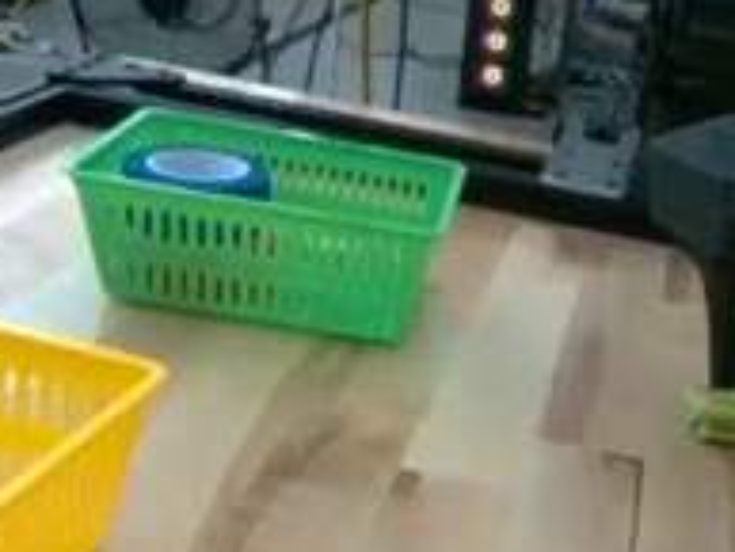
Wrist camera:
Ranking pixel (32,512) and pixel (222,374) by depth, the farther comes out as pixel (222,374).
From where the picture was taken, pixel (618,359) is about 556 mm away.
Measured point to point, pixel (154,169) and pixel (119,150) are 20 mm apart.
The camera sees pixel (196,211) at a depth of 537 mm.
